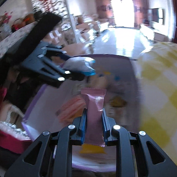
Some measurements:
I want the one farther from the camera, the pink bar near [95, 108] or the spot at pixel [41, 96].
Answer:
spot at pixel [41, 96]
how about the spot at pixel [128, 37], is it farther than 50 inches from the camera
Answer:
yes
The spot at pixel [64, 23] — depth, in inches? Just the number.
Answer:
51.2
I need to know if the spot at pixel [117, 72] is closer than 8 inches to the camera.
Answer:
no
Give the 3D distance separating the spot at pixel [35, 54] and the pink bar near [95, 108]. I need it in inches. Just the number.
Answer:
5.5
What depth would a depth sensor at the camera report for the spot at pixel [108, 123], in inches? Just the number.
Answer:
3.3
